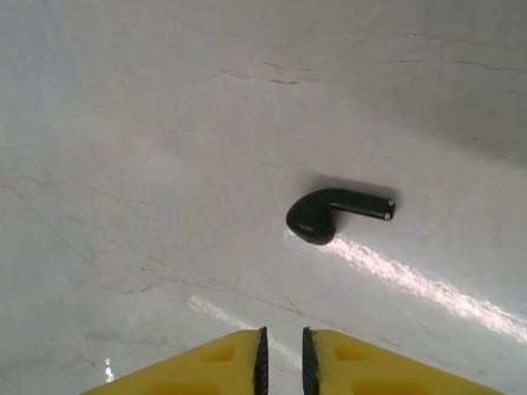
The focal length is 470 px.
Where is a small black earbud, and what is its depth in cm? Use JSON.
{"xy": [310, 220], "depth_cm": 13.9}
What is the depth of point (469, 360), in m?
0.137
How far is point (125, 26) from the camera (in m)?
0.166
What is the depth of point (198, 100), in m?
0.159
